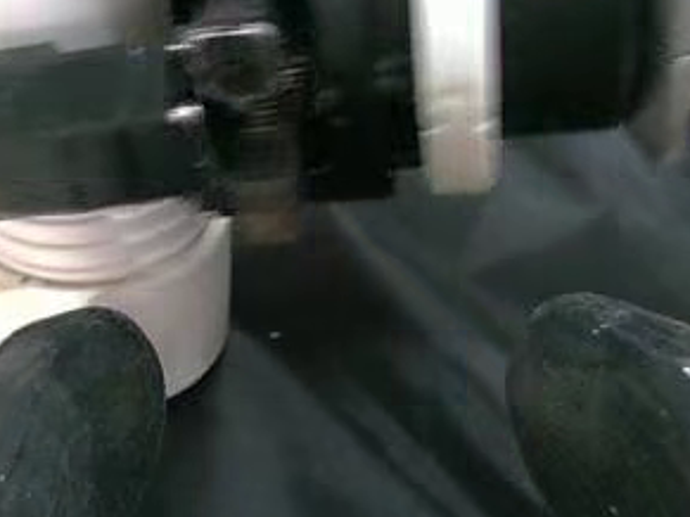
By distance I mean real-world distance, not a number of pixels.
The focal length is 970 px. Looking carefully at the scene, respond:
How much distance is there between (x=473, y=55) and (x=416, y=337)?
3.12 inches

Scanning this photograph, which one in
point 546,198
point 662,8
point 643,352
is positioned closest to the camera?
point 643,352

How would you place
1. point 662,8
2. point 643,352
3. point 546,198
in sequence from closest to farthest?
point 643,352, point 662,8, point 546,198

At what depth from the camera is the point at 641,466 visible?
7.5 cm

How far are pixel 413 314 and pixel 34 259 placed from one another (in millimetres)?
80

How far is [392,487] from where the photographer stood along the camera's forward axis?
16.8cm

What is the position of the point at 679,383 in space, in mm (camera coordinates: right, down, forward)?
(25, 9, 74)

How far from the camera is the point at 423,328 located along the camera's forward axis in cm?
20.0

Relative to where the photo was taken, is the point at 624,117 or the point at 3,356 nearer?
the point at 3,356

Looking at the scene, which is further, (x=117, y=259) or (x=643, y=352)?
(x=117, y=259)

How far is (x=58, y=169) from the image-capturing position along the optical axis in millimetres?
128

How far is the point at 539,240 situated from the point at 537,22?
9.7cm

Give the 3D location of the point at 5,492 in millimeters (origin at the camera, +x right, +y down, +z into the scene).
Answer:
(-23, 16, 62)

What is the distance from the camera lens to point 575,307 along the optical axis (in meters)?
0.091

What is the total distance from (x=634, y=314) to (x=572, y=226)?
14.8 centimetres

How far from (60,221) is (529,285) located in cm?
10.7

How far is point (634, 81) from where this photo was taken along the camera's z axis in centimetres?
13.9

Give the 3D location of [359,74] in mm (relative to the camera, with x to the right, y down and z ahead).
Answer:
(2, -26, 138)

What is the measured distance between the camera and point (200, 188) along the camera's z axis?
5.30 inches

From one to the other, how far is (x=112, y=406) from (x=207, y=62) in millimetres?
56

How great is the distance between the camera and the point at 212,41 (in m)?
0.124

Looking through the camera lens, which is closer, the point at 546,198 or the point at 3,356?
the point at 3,356

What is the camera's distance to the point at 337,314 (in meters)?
0.201
